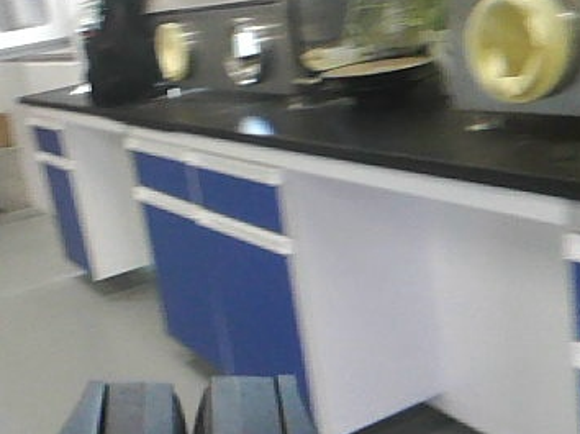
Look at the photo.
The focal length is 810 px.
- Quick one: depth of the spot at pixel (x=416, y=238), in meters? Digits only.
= 1.75
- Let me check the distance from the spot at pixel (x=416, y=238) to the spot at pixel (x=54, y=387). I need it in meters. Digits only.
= 1.18
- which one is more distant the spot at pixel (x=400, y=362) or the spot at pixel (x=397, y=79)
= spot at pixel (x=400, y=362)
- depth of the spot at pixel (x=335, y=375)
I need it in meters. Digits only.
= 1.71
